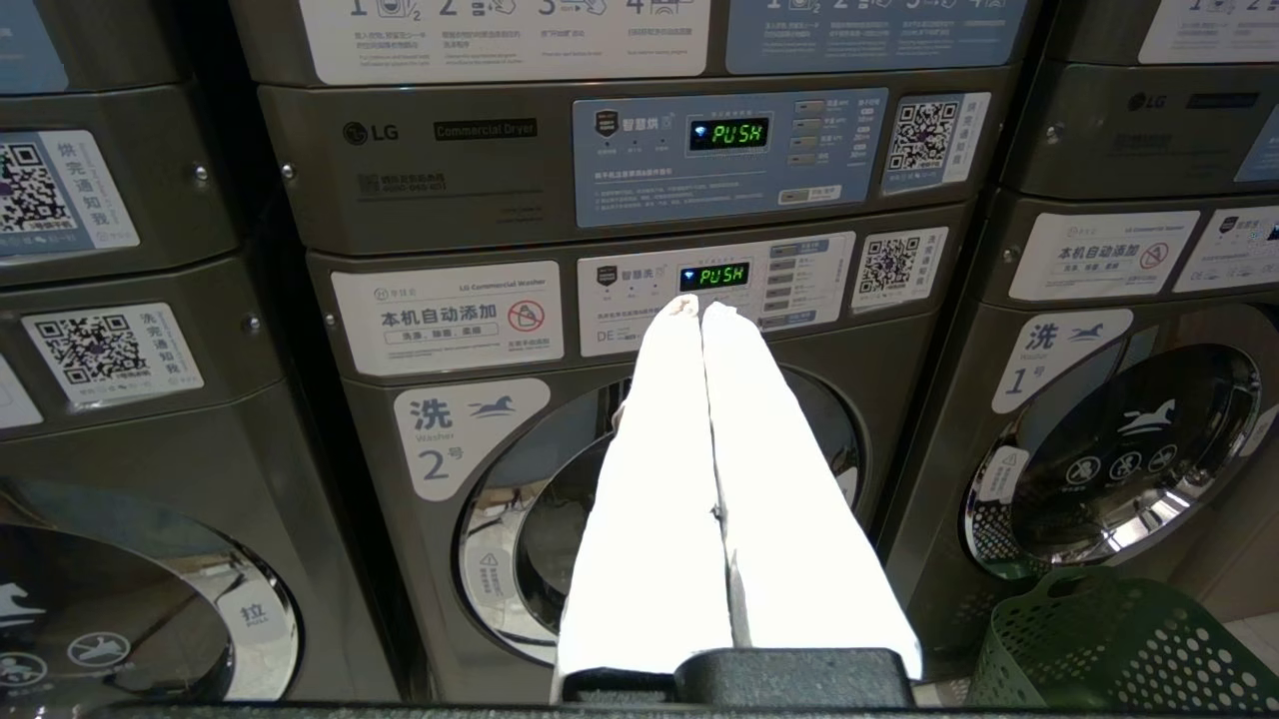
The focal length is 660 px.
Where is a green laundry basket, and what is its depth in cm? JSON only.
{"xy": [1103, 642], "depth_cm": 119.3}
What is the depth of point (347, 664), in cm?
83.9
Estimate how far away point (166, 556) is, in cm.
66.4
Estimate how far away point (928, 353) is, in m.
0.858
